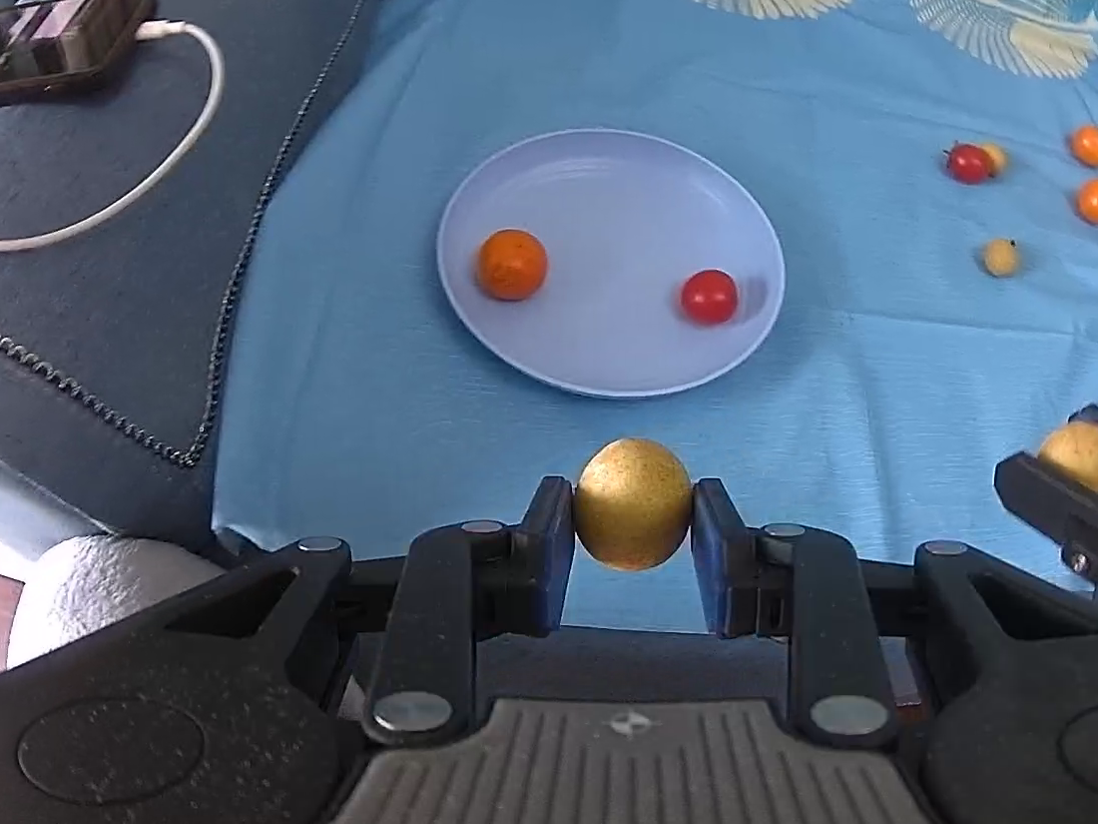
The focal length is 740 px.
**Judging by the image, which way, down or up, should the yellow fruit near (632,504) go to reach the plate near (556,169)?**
up

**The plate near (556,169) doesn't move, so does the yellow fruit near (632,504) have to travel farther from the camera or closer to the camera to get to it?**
farther

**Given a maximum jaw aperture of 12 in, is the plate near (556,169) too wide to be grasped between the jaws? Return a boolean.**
false

